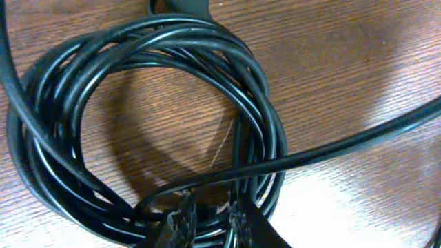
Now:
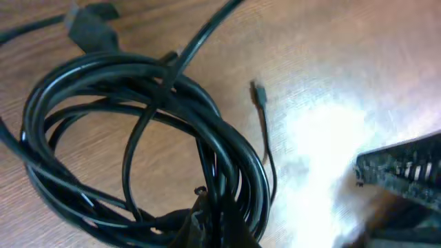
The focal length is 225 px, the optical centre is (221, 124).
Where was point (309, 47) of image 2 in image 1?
out of view
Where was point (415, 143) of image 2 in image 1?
out of view
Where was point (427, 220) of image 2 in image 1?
out of view
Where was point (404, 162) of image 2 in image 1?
out of view
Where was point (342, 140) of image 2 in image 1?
out of view
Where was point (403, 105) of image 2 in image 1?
out of view
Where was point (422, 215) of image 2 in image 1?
out of view
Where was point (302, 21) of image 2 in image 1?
out of view
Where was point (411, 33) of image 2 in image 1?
out of view
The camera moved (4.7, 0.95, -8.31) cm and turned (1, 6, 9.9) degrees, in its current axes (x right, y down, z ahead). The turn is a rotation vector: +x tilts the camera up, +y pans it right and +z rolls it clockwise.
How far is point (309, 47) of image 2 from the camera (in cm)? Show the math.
Match in image 1: out of view, so can't triangulate
Depth by eye ≈ 23.6 cm
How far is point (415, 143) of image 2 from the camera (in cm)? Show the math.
Match in image 1: out of view, so can't triangulate
Depth by eye ≈ 12.3 cm
